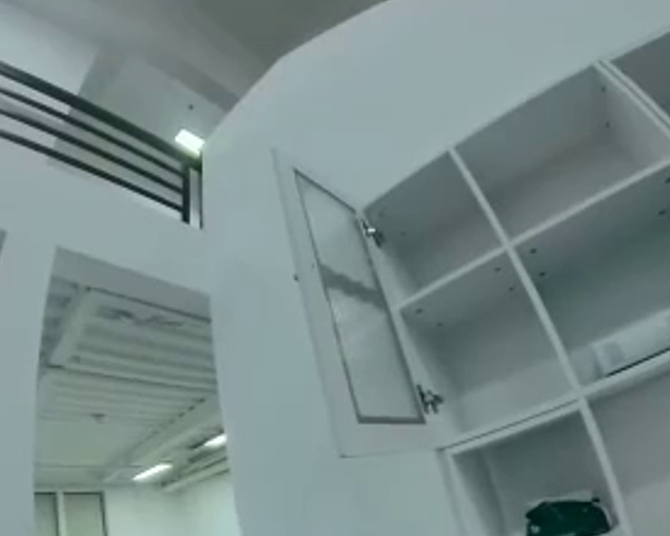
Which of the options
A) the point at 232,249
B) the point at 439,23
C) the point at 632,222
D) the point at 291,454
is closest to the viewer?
the point at 632,222

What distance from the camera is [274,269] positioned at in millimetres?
1580

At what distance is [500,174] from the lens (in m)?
0.978

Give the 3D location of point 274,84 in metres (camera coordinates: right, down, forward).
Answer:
(-0.367, -1.126, 2.232)

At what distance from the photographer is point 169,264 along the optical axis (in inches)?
69.09

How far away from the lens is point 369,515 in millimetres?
911

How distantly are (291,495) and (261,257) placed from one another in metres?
1.015

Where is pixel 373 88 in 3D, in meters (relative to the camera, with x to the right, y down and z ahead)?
(0.161, -0.785, 1.599)

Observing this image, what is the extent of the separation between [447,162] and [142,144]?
7.312 ft

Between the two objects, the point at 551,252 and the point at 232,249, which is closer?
the point at 551,252

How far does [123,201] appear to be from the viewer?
1745mm

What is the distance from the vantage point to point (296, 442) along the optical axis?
1182 mm

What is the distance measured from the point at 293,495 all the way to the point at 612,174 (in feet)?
4.561

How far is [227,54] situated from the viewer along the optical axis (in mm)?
4296

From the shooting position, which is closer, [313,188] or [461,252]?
[313,188]

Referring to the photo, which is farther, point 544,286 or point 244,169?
point 244,169

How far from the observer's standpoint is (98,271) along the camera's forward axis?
59.26 inches

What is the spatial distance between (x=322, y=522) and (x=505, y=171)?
3.936ft

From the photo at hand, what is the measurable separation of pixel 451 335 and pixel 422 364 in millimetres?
246

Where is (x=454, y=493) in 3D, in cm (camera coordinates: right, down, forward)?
(22.5, 41.2, 57.8)

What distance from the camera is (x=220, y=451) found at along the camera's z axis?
4284 mm

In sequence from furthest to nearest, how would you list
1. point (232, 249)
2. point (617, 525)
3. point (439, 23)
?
point (232, 249)
point (439, 23)
point (617, 525)

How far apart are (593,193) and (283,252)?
1140mm
